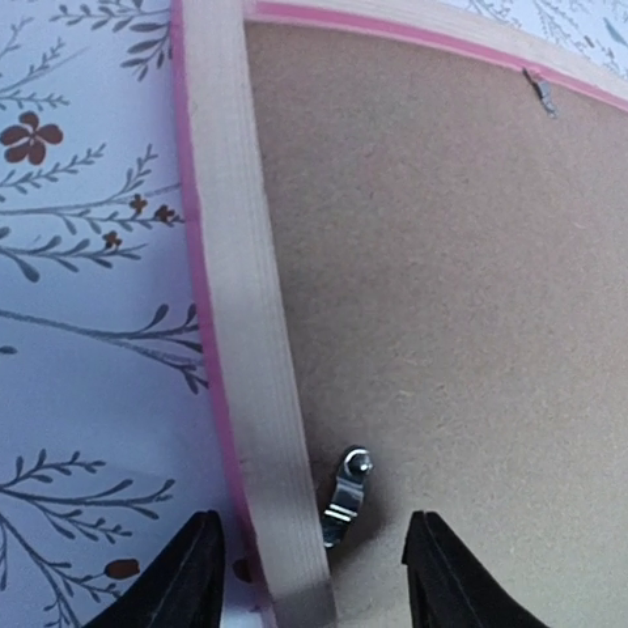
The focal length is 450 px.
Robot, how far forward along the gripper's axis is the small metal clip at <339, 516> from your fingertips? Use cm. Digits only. 1.2
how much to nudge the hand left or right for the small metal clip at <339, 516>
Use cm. right by 0.6
